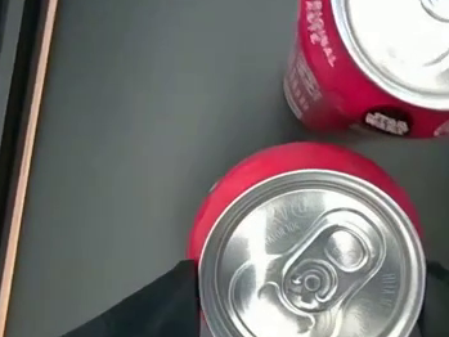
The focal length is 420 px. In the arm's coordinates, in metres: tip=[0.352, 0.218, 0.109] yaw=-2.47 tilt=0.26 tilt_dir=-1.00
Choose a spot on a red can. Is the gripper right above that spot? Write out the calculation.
Red can: pixel (308, 279)
Where the gripper would land: (318, 278)
Error right in the image: about -0.005 m
Error up in the image: about 0.005 m
Image right, in the arm's axes = (cos(yaw), sin(yaw)) = (cos(-2.47), sin(-2.47)) = (-0.783, -0.622)
Image up, in the arm's axes = (-sin(yaw), cos(yaw)) = (0.622, -0.783)
Move = error right * image right + error up * image up = -0.005 * (-0.783, -0.622) + 0.005 * (0.622, -0.783) = (0.007, -0.001) m
New position = tip + move = (0.352, 0.218) + (0.007, -0.001) = (0.359, 0.217) m
Distance to move = sqrt(0.007^2 + (-0.001)^2) = 0.007 m
Lined up (within 0.02 m)? 0.007 < 0.02, so yes
